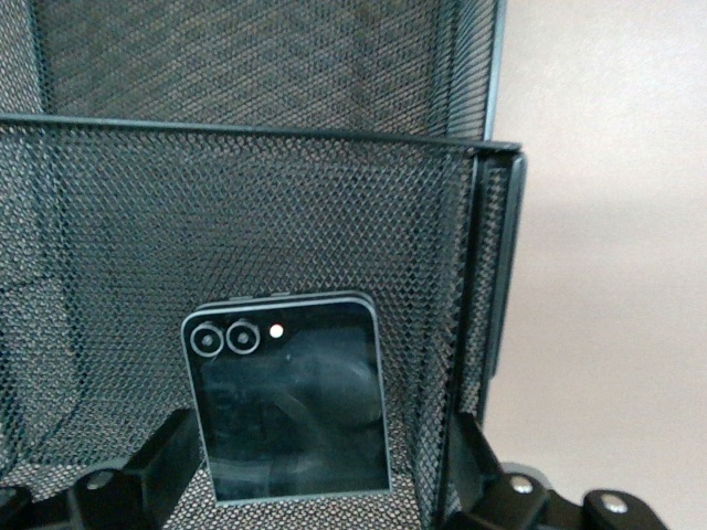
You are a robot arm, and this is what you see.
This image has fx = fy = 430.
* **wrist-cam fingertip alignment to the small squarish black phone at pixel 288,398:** Left 15 millimeters; up 10 millimeters
